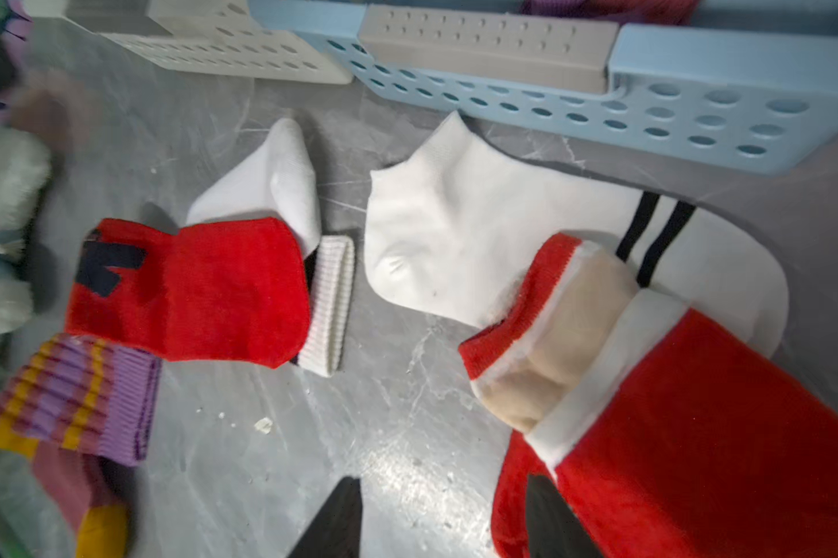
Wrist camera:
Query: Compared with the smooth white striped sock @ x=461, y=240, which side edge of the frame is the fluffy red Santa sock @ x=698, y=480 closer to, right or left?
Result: right
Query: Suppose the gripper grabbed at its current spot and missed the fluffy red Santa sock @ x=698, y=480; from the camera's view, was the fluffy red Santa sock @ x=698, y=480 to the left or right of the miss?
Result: right
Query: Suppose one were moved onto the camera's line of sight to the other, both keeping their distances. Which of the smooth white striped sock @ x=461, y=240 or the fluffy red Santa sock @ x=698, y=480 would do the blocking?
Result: the fluffy red Santa sock
